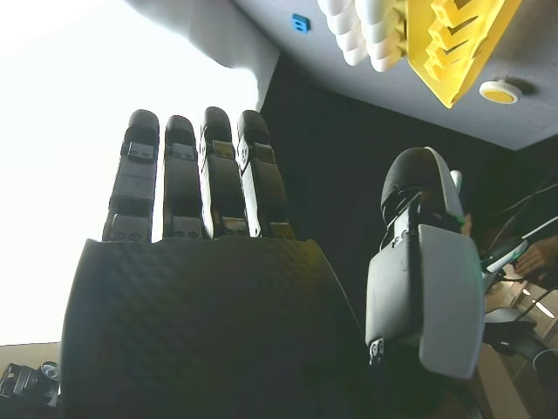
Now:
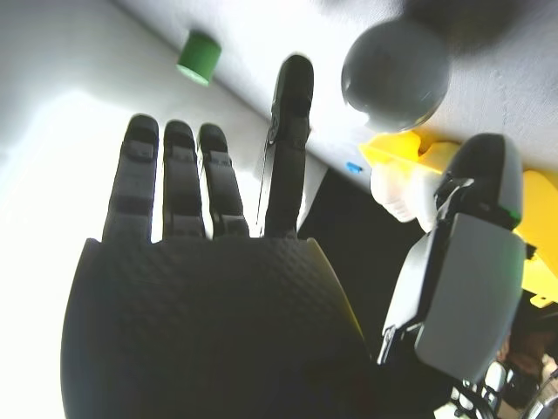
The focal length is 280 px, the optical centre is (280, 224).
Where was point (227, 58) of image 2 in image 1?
out of view
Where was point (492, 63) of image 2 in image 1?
out of view
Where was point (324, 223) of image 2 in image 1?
[284, 120]
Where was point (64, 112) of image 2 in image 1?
out of view
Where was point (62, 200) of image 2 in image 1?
out of view
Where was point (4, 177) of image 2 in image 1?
out of view
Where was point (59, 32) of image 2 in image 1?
out of view
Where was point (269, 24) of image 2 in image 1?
out of view
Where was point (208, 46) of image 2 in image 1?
out of view
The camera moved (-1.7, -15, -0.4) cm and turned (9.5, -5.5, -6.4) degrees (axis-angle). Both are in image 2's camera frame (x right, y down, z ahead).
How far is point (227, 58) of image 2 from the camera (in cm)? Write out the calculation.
Match in image 1: out of view, so can't triangulate
Depth ≈ 27.3 cm
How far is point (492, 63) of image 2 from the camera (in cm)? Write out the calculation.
Match in image 1: out of view, so can't triangulate
Depth ≈ 11.4 cm
